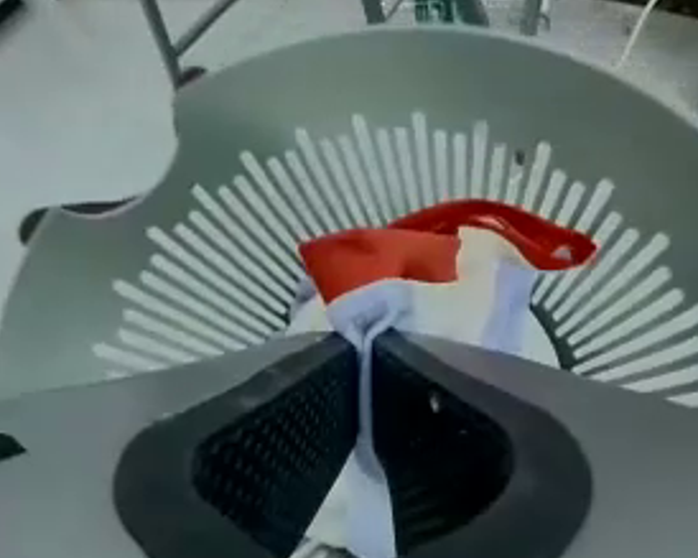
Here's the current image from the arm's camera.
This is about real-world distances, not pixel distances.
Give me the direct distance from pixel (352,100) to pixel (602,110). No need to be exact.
14 centimetres.

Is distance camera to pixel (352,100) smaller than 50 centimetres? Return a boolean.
True

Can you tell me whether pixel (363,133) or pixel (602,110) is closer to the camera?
Pixel (602,110).

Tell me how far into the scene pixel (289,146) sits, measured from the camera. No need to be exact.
25 centimetres.

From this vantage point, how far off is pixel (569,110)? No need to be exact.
16 centimetres.

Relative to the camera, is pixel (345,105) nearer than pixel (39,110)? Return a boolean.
True

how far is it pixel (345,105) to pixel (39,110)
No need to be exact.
110 centimetres.

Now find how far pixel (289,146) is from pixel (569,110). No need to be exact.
17 centimetres.

